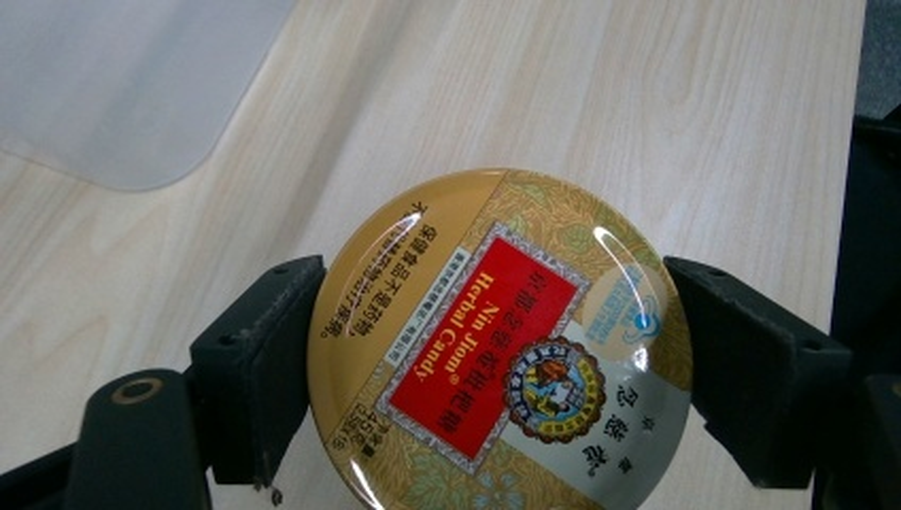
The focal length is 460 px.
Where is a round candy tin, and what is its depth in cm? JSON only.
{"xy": [502, 349], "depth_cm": 7.7}
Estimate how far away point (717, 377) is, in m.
0.080
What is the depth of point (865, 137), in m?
0.286
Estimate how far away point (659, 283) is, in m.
0.079
